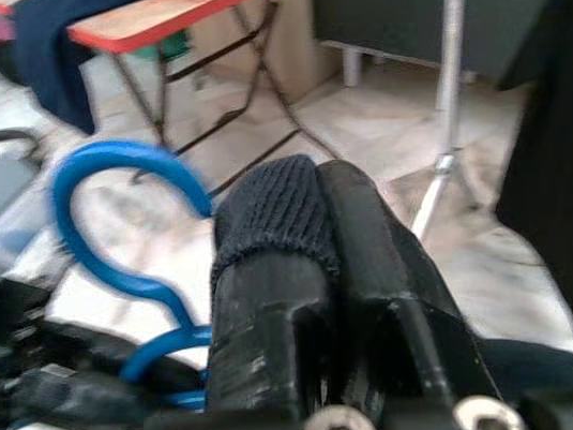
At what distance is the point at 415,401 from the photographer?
0.064 meters

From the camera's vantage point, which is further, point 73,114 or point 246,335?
point 73,114

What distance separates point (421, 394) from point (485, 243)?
3.815 ft

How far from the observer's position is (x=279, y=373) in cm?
7.1

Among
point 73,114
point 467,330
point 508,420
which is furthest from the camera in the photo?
point 73,114

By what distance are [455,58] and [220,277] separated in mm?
854

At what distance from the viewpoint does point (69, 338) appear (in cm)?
17.7

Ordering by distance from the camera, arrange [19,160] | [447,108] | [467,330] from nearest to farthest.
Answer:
1. [467,330]
2. [19,160]
3. [447,108]

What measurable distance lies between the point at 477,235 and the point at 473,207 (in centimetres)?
11.0

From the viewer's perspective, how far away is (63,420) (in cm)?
16.5

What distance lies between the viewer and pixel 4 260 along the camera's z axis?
140 millimetres

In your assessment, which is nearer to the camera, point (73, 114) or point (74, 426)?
point (74, 426)

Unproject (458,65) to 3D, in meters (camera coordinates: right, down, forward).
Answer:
(0.329, -0.285, 0.825)

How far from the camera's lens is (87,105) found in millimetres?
714

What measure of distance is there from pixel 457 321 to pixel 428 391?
16 mm

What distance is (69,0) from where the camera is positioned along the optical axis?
2.097ft

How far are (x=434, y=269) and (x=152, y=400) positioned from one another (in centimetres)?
13.9

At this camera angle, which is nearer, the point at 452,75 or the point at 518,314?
the point at 452,75

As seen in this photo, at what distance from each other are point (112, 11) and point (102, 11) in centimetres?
1.8

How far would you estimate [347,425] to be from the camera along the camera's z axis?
0.201 feet

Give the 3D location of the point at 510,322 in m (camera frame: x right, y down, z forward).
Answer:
(0.484, 0.231, 0.949)

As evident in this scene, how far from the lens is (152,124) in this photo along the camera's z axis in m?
1.091

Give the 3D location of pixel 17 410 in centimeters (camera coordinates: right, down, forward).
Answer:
(-9.9, 7.2, 16.0)
